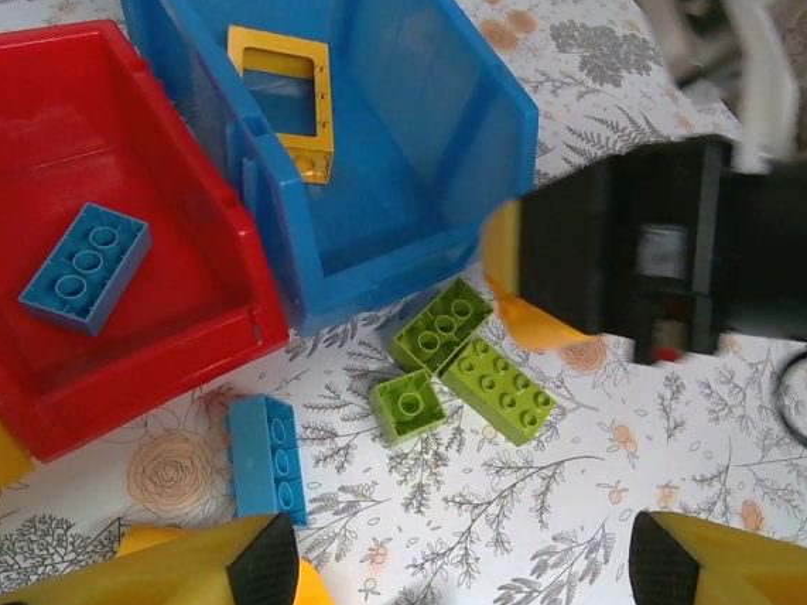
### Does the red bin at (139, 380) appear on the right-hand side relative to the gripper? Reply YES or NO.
NO

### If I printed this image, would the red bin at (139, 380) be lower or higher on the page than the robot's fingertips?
higher

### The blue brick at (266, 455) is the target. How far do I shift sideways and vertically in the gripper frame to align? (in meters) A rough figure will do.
0.09 m to the left, 0.09 m down

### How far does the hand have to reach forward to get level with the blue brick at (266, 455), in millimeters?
135 mm

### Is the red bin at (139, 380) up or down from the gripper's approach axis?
down

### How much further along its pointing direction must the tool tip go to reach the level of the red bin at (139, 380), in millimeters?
143 mm

